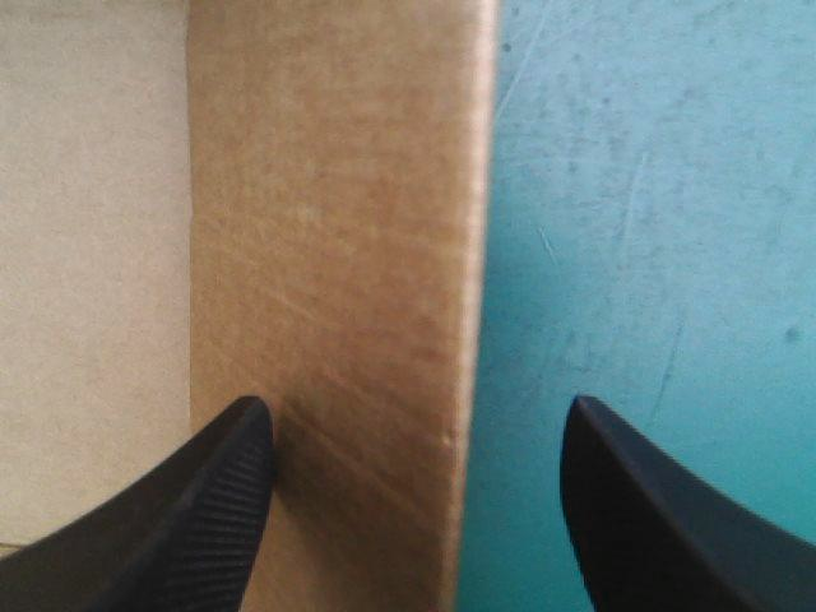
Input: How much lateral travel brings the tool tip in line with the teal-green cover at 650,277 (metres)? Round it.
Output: The left/right gap between the gripper fingers and the teal-green cover at 650,277 measures 0.07 m right.
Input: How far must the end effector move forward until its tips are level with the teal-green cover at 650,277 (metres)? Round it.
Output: Only counting the approach direction, the teal-green cover at 650,277 is forward of the fingertip plane by 0.07 m.
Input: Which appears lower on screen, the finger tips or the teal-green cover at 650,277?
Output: The finger tips are lower in the image.
